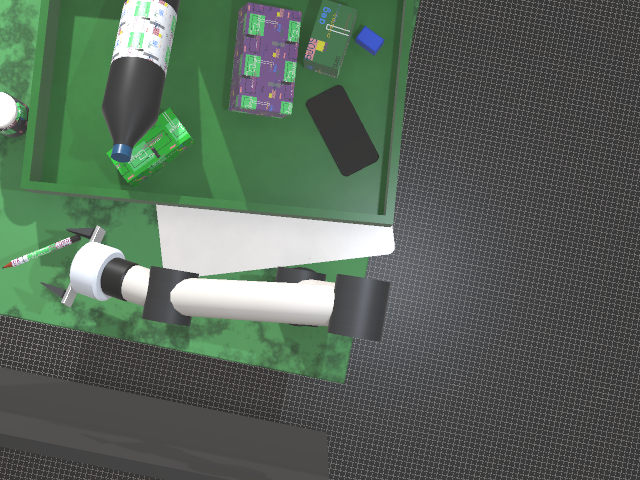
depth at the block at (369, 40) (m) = 1.85
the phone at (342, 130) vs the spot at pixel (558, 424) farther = spot at pixel (558, 424)
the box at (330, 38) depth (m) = 1.80
